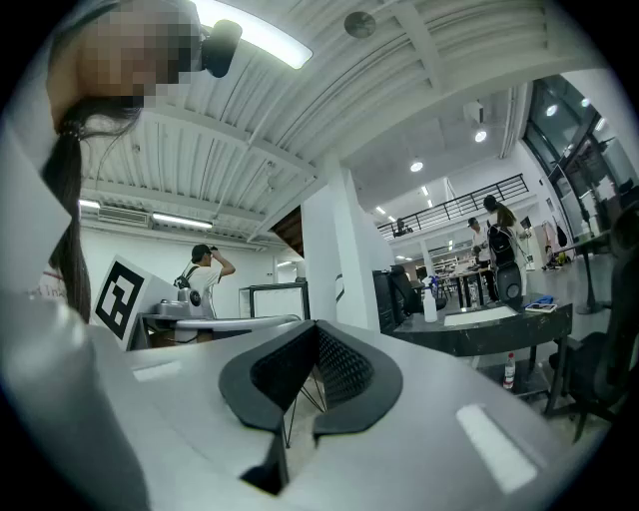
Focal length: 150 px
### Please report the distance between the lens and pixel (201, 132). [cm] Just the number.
102

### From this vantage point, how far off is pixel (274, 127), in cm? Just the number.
131

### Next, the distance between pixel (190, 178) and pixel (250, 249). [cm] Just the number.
278

